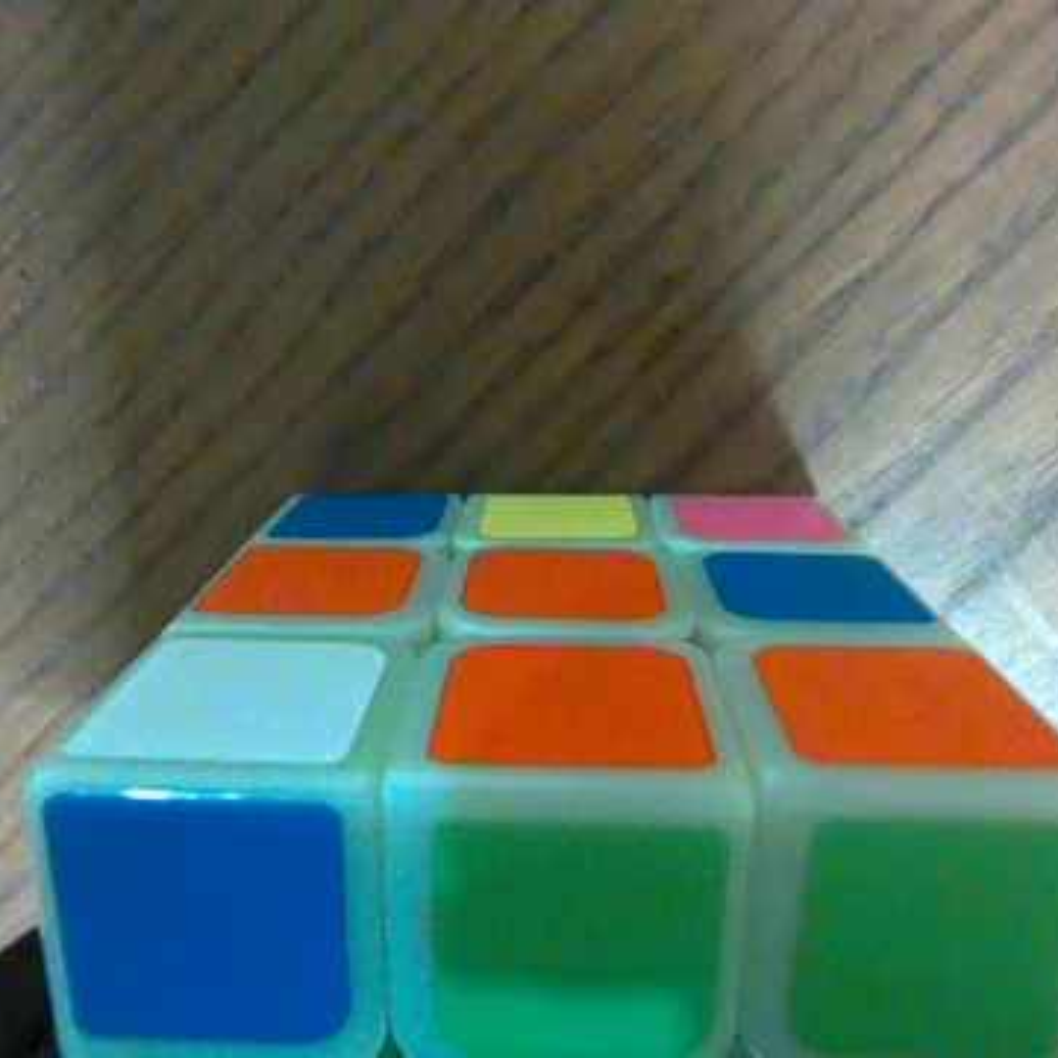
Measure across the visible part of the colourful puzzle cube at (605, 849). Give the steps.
True size ~ 1.9 cm
Edge pixels: (386, 849), (747, 849)
Size in the image = 747 - 386 = 361 px
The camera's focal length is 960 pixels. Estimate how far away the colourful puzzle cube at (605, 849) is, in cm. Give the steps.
Depth = focal length * true size / size in the image = 960 * 1.9 / 361 = 5.1 cm
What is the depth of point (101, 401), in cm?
9.8
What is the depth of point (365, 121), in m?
0.090
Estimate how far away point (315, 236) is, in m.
0.093
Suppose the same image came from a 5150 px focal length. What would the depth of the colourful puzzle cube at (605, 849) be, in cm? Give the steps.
Depth = focal length * true size / size in the image = 5150 * 1.9 / 361 = 27.1 cm
